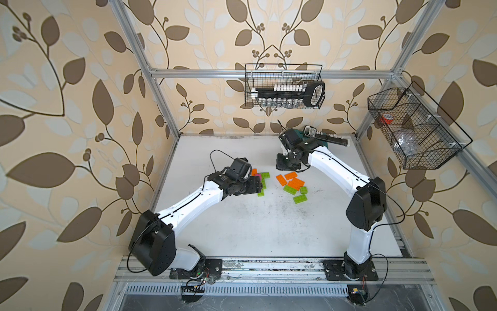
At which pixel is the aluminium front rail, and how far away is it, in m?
(296, 270), 0.767 m
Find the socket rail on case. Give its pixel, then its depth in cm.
(308, 131), 116.1 cm
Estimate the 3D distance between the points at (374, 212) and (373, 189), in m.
0.063
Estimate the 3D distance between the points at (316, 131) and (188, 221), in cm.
91.8
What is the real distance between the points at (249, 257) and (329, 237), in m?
0.359
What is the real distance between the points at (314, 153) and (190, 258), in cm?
51.3
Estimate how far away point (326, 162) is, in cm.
57.3
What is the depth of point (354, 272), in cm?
66.1
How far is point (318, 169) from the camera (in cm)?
60.8
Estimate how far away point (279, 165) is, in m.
0.779
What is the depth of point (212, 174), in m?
0.603
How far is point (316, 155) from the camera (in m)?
0.595
